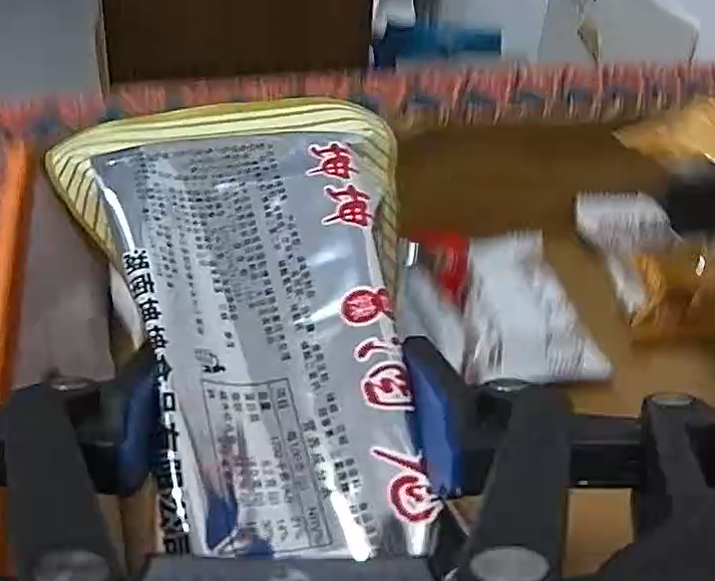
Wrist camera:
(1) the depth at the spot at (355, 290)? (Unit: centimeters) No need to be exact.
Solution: Somewhere near 14 centimeters.
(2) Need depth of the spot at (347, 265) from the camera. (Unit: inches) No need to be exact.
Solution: It's 6 inches away.
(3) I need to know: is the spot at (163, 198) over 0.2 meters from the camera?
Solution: No.
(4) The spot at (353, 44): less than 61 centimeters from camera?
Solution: No.
